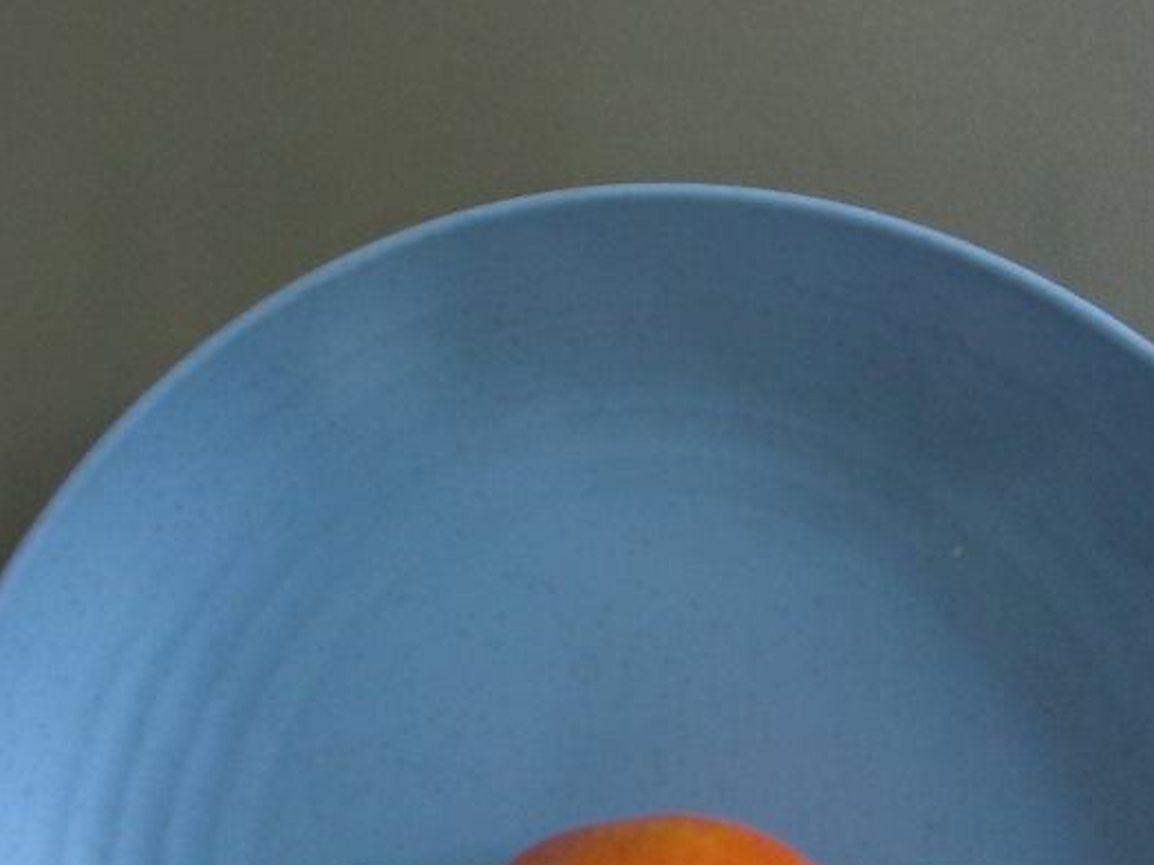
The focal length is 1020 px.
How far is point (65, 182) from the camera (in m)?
0.214
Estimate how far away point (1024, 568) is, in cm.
16.0
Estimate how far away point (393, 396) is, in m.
0.172
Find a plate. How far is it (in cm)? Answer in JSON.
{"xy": [585, 524], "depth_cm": 17.7}
